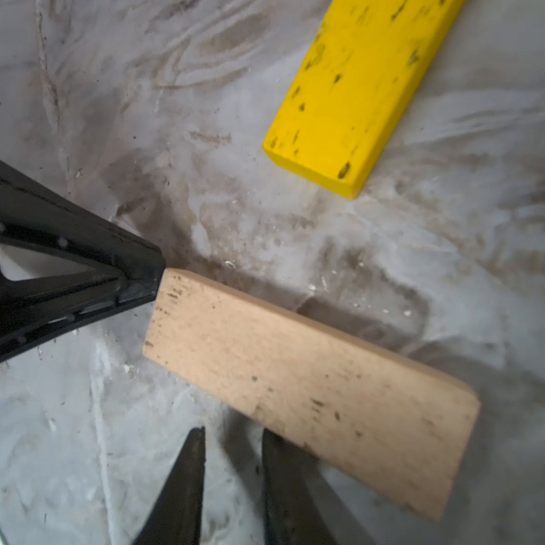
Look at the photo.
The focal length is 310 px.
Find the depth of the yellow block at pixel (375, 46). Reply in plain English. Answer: I'd estimate 7.9 centimetres.
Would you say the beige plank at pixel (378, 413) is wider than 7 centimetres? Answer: no
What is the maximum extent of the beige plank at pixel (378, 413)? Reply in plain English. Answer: It's 8.7 centimetres long.
